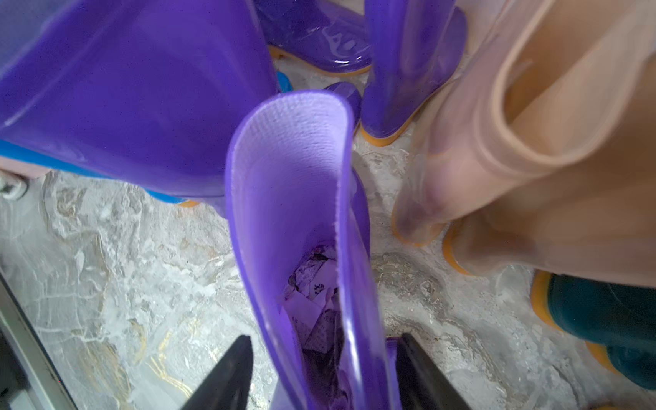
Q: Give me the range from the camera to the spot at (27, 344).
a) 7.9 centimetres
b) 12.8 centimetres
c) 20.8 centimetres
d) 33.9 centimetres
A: d
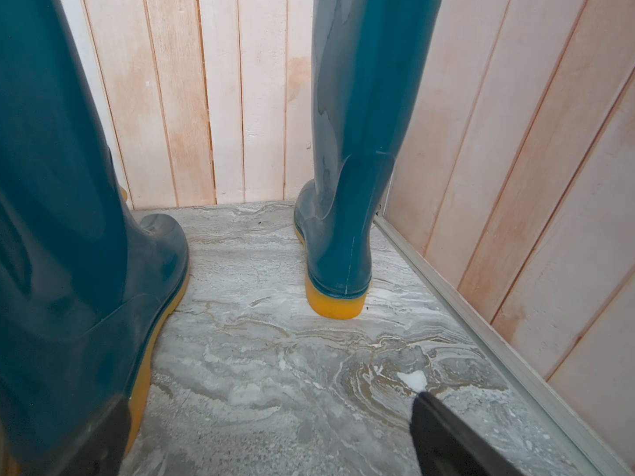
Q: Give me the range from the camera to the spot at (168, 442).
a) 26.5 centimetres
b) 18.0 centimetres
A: b
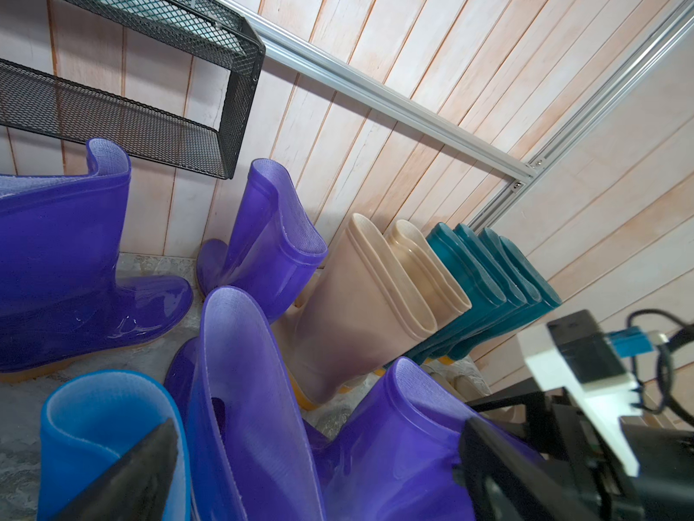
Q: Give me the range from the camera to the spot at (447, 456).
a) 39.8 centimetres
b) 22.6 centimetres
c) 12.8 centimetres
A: b
